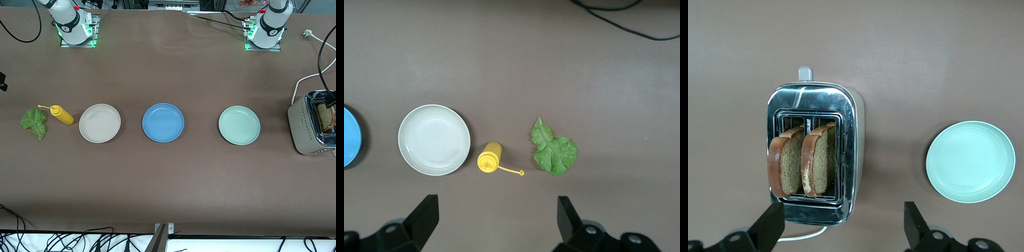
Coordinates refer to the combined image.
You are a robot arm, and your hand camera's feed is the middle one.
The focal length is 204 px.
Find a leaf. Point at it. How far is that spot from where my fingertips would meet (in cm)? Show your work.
Where the fingertips would meet: pixel (499, 200), depth ~ 16.4 cm
Leaf: pixel (555, 150), depth ~ 56.5 cm
Forward = object depth - fingertip depth = 56.5 - 16.4 = 40.1 cm
Right of the fingertips ~ 12.7 cm
Down from the fingertips ~ 0.4 cm
Distance = sqrt(forward**2 + right**2 + down**2) = sqrt(40.1**2 + 12.7**2 + 0.4**2) = 42.1 cm
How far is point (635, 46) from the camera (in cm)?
55.3
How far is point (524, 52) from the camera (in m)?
0.55
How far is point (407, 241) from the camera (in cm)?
9.8
